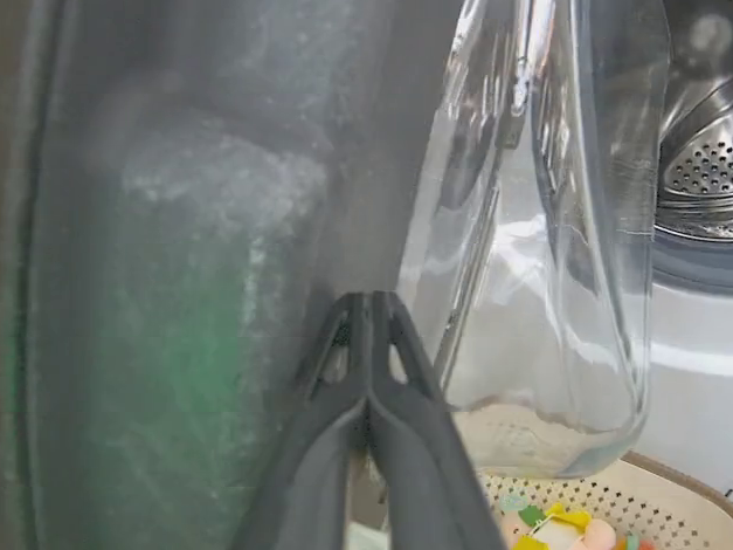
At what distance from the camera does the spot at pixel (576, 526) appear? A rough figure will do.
The camera sees the spot at pixel (576, 526) at a depth of 58 centimeters.
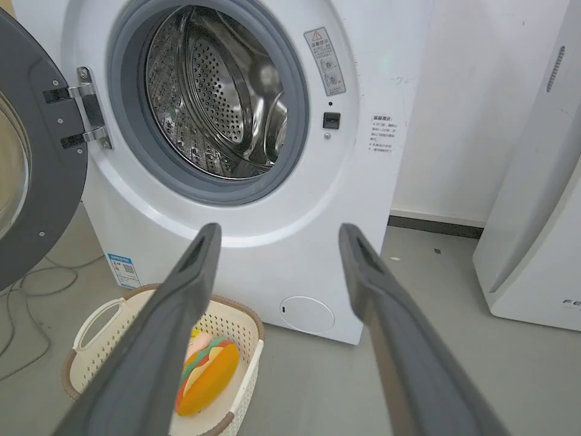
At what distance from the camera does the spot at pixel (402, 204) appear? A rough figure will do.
The camera sees the spot at pixel (402, 204) at a depth of 99 centimeters.
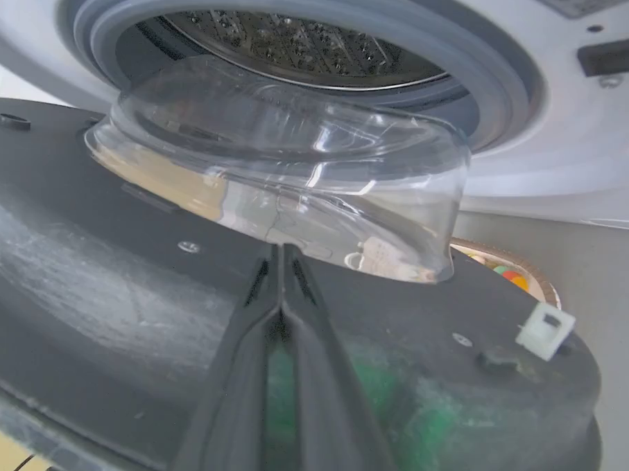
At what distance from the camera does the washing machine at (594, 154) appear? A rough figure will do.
The camera sees the washing machine at (594, 154) at a depth of 25 centimeters.
